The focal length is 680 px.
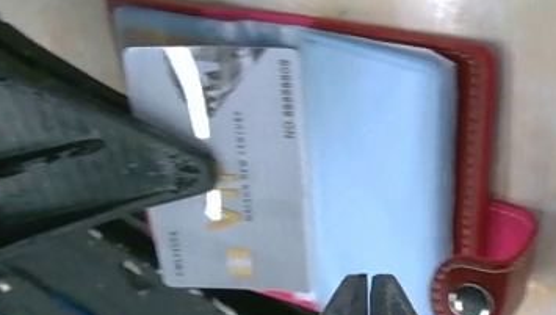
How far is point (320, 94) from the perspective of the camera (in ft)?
0.644

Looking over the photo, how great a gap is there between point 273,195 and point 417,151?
0.200 feet

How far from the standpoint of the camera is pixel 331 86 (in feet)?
0.630

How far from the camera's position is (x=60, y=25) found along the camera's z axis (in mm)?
300

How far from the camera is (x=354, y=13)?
7.36 inches

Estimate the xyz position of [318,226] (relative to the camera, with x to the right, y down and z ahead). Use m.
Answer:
(0.014, 0.022, 0.215)

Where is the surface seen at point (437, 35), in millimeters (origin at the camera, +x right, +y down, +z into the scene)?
(41, -31, 170)

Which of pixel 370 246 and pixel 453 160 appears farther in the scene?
pixel 370 246

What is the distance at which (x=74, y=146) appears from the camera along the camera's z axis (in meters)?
0.215

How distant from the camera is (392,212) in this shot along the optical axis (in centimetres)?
18.8

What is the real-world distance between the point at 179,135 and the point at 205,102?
0.58 inches

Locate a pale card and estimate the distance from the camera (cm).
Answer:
(234, 187), 22.4 cm

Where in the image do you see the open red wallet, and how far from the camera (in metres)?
(481, 155), 0.166 metres

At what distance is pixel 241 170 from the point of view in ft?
0.724

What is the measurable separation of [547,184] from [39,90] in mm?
142

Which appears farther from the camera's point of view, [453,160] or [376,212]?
[376,212]

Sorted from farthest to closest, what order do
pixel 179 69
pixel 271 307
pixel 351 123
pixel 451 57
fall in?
1. pixel 271 307
2. pixel 179 69
3. pixel 351 123
4. pixel 451 57

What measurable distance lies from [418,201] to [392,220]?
0.013 meters

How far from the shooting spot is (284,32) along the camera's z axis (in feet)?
0.669
